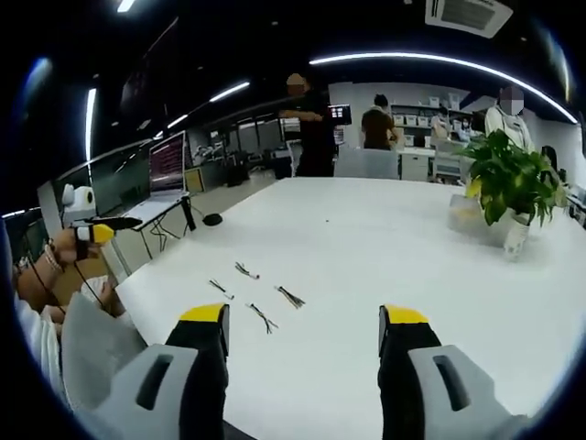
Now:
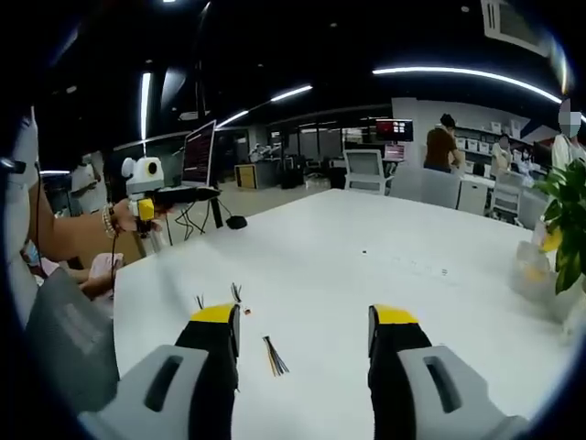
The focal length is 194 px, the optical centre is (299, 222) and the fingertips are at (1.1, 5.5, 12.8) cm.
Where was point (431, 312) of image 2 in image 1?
[392, 257]
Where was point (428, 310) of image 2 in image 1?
[389, 257]
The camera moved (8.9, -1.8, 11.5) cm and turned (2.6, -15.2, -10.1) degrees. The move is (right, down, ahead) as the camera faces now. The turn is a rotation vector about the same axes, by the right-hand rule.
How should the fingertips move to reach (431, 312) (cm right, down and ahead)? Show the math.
In image 1: (392, 257)
Lens distortion: too large to triangulate
Estimated depth ≈ 25.2 cm
Right of the camera ≈ 22.9 cm
Down from the camera ≈ 15.5 cm
From the fingertips = (right, down, depth) − fingertips = (22.9, 15.5, 25.2) − (1.1, 5.5, 12.8) = (21.8, 10.0, 12.4) cm
If I closed now, would that point be between the fingertips? no
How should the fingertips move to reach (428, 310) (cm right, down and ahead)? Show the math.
In image 1: (389, 257)
Lens distortion: too large to triangulate
Estimated depth ≈ 25.8 cm
Right of the camera ≈ 22.4 cm
Down from the camera ≈ 15.3 cm
From the fingertips = (right, down, depth) − fingertips = (22.4, 15.3, 25.8) − (1.1, 5.5, 12.8) = (21.3, 9.8, 13.0) cm
If I closed now, would that point be between the fingertips? no
